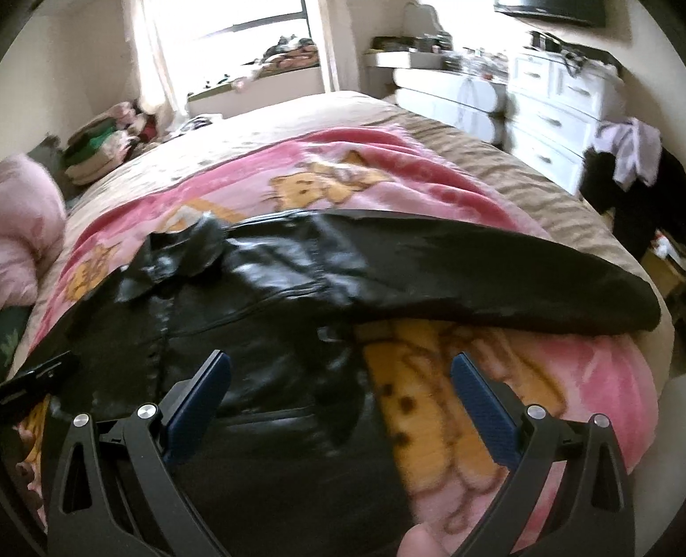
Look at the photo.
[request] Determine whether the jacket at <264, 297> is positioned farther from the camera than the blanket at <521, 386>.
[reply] yes
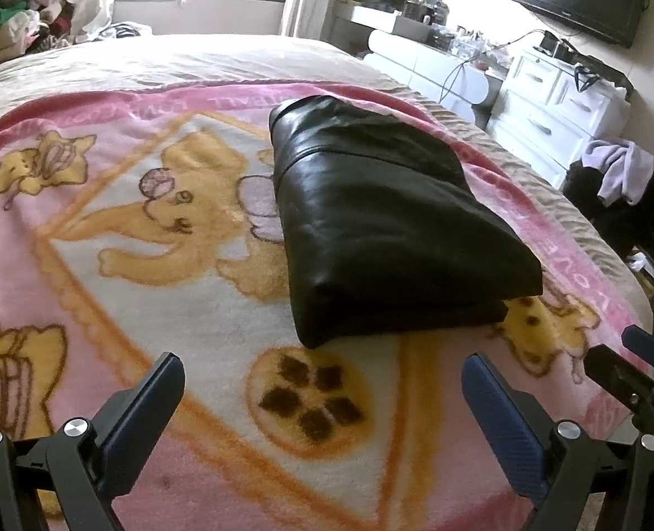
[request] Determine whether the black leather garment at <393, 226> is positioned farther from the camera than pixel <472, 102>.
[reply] no
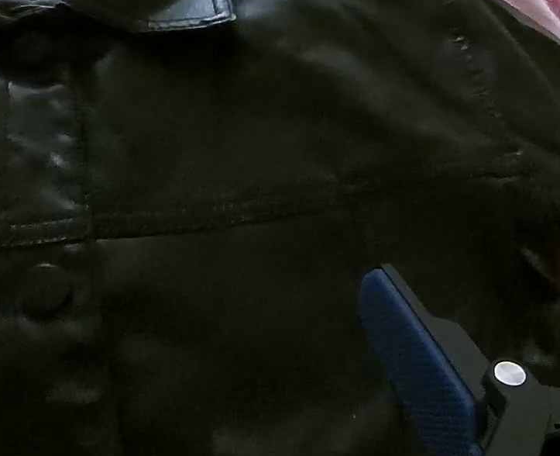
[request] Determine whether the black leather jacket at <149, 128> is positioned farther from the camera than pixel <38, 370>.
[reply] yes
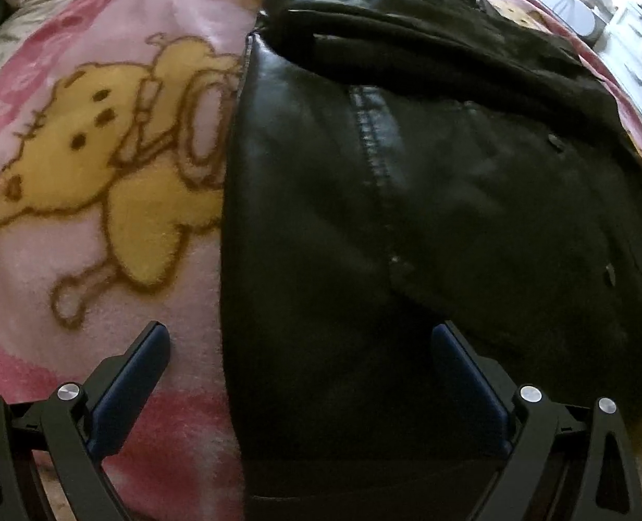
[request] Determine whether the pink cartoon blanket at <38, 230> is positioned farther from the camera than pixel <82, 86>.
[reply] no
